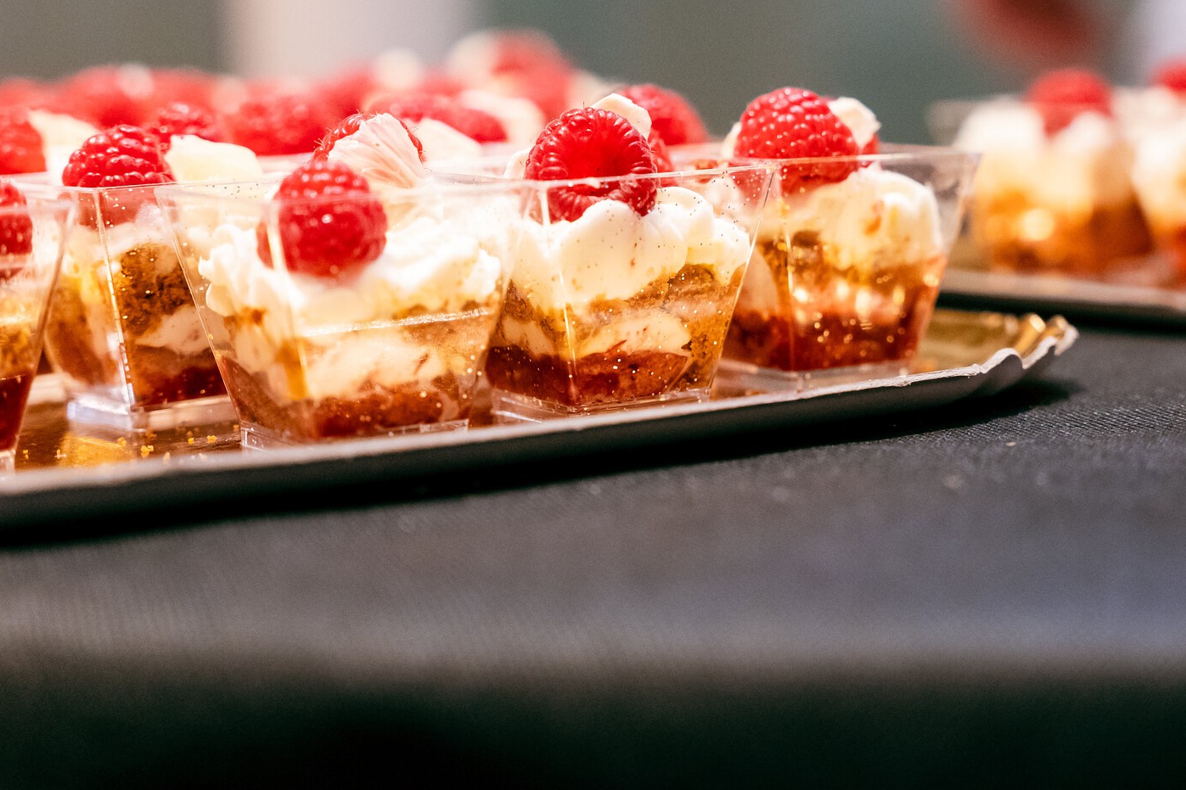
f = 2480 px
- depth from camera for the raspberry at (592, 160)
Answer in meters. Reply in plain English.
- Depth: 0.436 m.
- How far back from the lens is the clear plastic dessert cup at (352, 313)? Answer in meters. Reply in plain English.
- Depth: 0.420 m.
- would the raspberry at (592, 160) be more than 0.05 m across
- No
